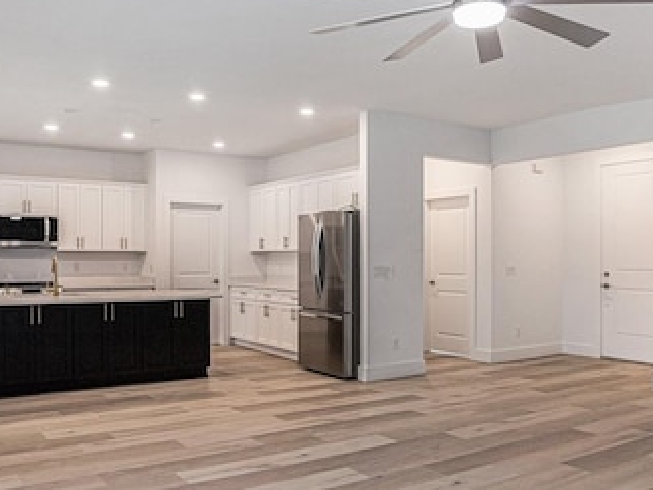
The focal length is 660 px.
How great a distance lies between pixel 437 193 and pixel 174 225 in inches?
141

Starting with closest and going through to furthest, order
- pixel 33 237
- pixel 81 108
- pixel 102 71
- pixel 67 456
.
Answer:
pixel 67 456 → pixel 102 71 → pixel 81 108 → pixel 33 237

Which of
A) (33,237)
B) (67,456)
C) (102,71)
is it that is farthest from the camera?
(33,237)

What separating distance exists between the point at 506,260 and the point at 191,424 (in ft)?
15.2

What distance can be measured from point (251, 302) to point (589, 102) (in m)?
4.82

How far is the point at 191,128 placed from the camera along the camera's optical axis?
7531 mm

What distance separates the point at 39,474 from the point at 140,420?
1.28 m

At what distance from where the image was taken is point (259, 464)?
12.6 feet

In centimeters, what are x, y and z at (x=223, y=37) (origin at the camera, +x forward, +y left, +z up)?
(444, 70, 140)

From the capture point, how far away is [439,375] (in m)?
6.88

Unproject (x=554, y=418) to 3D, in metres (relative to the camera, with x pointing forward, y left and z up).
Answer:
(5.06, -1.75, -1.33)

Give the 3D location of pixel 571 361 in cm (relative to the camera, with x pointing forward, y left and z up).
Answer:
(784, -289, -138)

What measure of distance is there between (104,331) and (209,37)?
310cm

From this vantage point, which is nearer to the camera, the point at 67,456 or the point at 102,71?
the point at 67,456

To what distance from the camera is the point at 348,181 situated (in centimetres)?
764

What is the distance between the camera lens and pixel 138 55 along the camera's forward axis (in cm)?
484

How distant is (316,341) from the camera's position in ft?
23.1

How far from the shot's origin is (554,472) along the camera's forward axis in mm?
3765

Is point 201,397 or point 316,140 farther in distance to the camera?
point 316,140

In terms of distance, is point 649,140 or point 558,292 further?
point 558,292

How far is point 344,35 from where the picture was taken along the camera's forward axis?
4.40 meters

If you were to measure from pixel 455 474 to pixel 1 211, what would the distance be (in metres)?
6.71

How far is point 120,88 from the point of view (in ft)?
19.0
